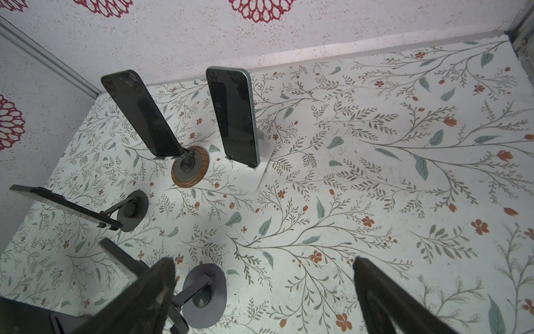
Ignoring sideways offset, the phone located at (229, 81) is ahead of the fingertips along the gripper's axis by 198 millimetres.
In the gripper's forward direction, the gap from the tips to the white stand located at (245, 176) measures 247 millimetres.
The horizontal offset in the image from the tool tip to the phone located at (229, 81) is 44 millimetres to the left.
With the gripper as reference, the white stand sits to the left.
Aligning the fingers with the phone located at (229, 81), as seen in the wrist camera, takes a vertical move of 66 millimetres up.
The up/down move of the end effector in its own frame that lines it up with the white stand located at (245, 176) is 98 millimetres down.
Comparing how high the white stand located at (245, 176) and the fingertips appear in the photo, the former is higher.
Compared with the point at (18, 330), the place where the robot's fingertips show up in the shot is higher.
